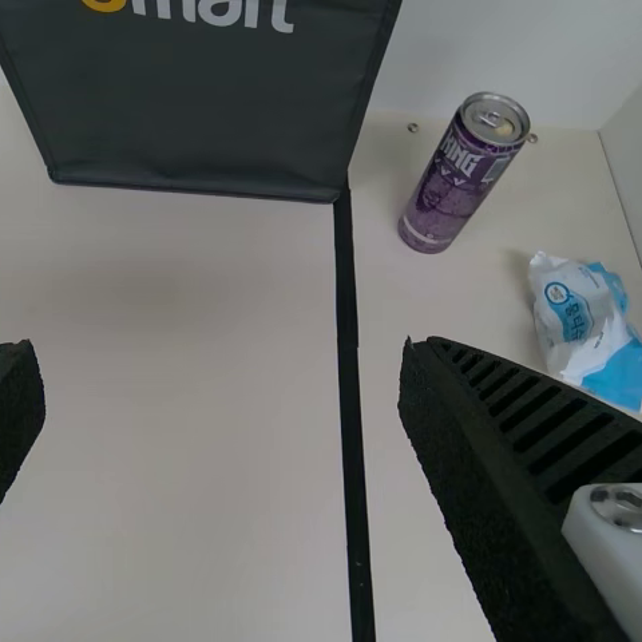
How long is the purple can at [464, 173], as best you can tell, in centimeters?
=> 15.4 cm
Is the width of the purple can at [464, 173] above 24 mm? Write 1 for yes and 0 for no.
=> 1
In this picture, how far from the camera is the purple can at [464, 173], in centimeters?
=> 41.6 cm
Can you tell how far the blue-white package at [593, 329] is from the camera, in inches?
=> 17.1 in
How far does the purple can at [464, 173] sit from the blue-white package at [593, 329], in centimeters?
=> 17.1 cm
